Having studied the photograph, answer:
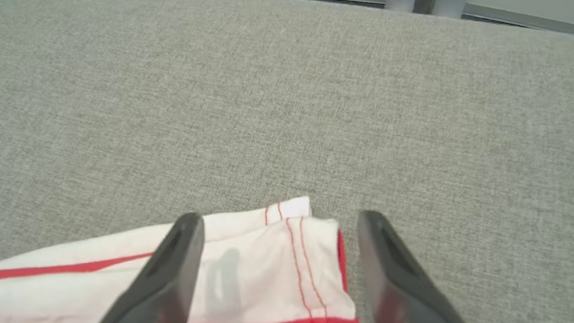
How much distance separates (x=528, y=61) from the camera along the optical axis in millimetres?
199

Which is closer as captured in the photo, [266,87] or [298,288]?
[298,288]

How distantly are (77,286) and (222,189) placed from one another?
6.7cm

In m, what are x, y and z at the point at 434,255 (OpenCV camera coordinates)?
(0.056, 0.036, 0.149)

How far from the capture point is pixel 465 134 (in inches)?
6.97

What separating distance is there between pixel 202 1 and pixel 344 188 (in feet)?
0.50

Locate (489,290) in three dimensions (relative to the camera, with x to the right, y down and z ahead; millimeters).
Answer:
(73, 47, 141)

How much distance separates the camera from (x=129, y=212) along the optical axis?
0.17m

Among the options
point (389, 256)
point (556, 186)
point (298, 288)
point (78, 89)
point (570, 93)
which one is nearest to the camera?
point (389, 256)

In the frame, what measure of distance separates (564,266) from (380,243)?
0.10 meters

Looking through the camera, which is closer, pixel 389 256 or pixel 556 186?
pixel 389 256

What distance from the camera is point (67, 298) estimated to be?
13.1 cm

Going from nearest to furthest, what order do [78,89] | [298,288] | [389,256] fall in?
[389,256] < [298,288] < [78,89]

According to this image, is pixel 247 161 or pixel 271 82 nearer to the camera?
pixel 247 161

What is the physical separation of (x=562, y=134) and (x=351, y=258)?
10.9 cm

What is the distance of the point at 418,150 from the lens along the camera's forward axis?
0.568 feet

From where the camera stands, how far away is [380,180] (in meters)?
0.17

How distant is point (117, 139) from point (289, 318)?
0.398 feet

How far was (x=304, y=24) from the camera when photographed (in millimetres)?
223

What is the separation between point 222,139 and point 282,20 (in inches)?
3.38

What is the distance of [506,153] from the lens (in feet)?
0.56

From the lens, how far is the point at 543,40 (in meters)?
0.21

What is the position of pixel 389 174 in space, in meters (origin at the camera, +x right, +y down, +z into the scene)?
(0.043, 0.006, 0.168)
